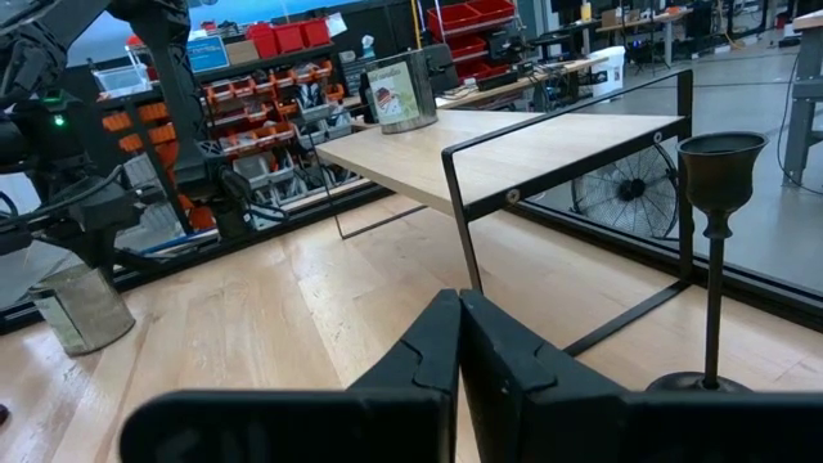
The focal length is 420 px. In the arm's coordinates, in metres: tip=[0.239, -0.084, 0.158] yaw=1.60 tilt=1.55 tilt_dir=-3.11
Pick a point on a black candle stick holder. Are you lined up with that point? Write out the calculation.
Black candle stick holder: at (718, 154)
Where the gripper would land if it went straight down: below the image
Gap right in the image ≈ 0.119 m
Gap up in the image ≈ 0.077 m
Image right, in the arm's axes = (cos(yaw), sin(yaw)) = (cos(1.60), sin(1.60)) = (-0.029, 1.000)
Image up, in the arm's axes = (-sin(yaw), cos(yaw)) = (-1.000, -0.029)
Move = gap right · image right + gap up · image up = 0.119 · (-0.029, 1.000) + 0.077 · (-1.000, -0.029) = (-0.080, 0.117) m
Goal = tip + move = (0.239, -0.084) + (-0.080, 0.117) = (0.159, 0.033) m
Distance to move = √((-0.080)² + 0.117²) = 0.142 m
Lined up (within 0.02 m)? 0.142 ≥ 0.02, so no
